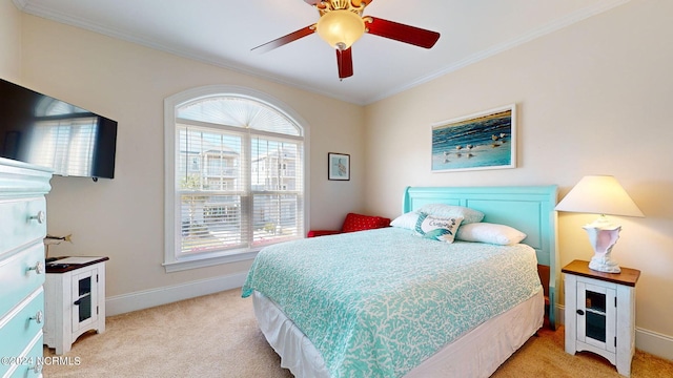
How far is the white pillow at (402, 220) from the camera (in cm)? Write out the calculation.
Endpoints: (390, 223), (416, 223)
Real size ~ 30.6 cm
Size in the image = 416 - 390 = 26 px
Focal length ~ 260 px
Distance from the camera = focal length * real size / size in the image = 260 * 30.6 / 26 = 306.0 cm
